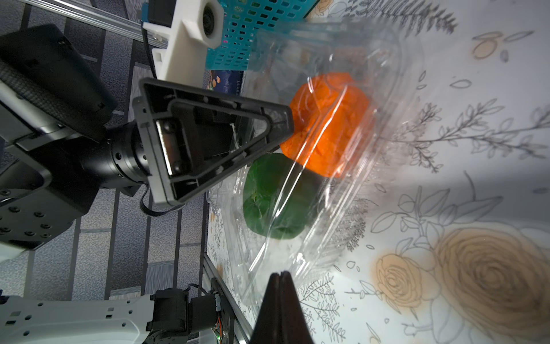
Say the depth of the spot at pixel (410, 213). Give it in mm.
109 millimeters
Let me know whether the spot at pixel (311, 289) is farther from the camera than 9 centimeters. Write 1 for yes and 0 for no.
1
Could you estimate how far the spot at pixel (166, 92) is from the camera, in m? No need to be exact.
0.11 meters
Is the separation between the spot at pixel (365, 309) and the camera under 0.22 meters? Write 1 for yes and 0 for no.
1
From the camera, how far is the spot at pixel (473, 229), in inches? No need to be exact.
3 inches
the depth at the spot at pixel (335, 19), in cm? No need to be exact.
18 centimeters
